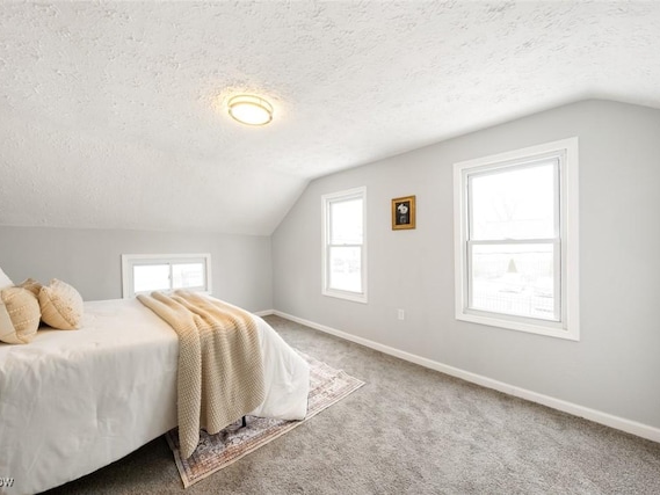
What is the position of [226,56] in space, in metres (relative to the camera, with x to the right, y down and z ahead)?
(-0.56, -1.03, 1.42)

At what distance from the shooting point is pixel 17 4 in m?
1.07

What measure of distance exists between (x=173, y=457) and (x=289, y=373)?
0.81 m

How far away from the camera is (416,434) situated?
1.81 metres

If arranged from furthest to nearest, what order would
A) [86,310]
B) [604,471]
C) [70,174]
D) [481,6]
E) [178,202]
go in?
[178,202] > [70,174] > [86,310] > [604,471] > [481,6]

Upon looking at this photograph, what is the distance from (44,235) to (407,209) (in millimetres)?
4126

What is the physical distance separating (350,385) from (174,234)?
3171 mm

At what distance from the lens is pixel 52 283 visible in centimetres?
179

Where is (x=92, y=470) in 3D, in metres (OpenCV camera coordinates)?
(-1.17, 1.09, 1.26)

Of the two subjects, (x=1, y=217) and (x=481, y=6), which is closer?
(x=481, y=6)

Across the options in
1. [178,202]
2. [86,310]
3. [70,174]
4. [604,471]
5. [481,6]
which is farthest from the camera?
[178,202]

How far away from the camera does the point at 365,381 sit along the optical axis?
2.48 meters

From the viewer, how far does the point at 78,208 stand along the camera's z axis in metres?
2.87

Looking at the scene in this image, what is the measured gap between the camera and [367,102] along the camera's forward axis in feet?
6.36

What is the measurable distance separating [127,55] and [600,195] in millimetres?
3085

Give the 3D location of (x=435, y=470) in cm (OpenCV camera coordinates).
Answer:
(59, 126, 153)

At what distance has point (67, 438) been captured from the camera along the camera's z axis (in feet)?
3.93

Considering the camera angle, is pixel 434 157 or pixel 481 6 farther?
pixel 434 157

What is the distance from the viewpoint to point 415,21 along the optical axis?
1227 millimetres

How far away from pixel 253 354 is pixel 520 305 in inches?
87.5

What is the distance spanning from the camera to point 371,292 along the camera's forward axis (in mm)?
3320

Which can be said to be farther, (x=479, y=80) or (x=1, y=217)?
(x=1, y=217)

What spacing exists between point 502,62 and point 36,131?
11.2ft
